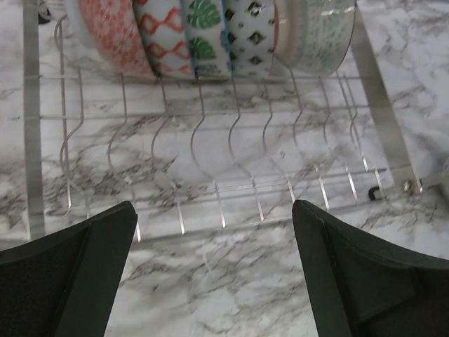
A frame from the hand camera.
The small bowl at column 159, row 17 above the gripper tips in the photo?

yes

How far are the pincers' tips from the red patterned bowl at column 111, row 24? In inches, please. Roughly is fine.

roughly 6 in

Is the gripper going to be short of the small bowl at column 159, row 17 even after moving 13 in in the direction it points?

no

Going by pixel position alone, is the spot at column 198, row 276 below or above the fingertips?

below

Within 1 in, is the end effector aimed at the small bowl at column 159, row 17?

no

